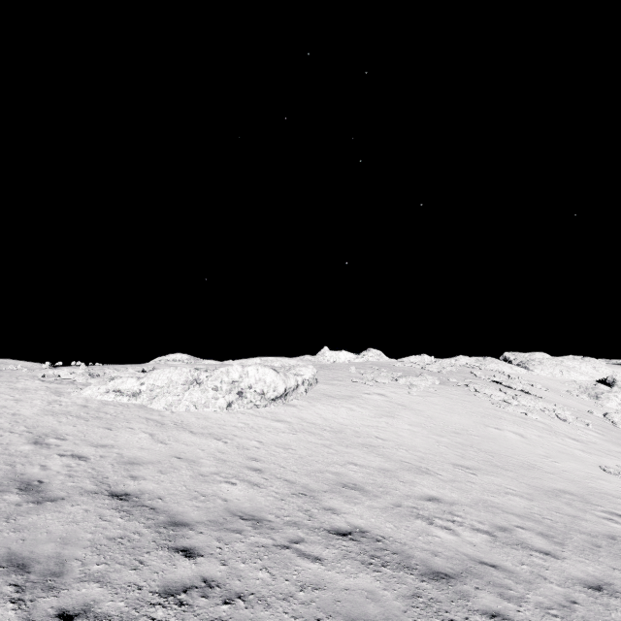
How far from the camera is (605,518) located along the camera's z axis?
11.3 m

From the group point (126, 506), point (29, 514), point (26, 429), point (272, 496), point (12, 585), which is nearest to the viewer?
point (12, 585)

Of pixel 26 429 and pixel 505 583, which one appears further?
pixel 26 429

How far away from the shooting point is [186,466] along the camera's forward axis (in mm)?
10352

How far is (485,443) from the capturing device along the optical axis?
1748 centimetres

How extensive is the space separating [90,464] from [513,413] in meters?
27.2

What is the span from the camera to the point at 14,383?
18.8m

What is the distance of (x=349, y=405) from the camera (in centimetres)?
2134

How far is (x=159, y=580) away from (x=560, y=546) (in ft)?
34.1

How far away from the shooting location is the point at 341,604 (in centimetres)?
524

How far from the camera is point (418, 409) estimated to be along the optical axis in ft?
72.4

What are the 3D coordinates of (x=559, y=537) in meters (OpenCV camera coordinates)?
(7.45, 6.78, 9.29)

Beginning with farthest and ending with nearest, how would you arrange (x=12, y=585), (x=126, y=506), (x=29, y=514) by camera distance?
1. (x=126, y=506)
2. (x=29, y=514)
3. (x=12, y=585)

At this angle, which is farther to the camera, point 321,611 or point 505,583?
point 505,583

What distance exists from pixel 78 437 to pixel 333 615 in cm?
1157

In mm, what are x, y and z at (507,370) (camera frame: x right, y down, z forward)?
(39607, 11970, 62281)

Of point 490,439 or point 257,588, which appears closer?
point 257,588

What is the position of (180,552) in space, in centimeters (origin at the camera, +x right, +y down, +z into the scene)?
(-249, 465, 597)

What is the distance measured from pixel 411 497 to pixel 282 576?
246 inches

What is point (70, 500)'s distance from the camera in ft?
24.5

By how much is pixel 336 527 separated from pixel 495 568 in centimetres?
374

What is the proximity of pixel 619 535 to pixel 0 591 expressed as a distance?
16.0 meters

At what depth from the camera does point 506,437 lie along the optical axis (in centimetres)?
1906
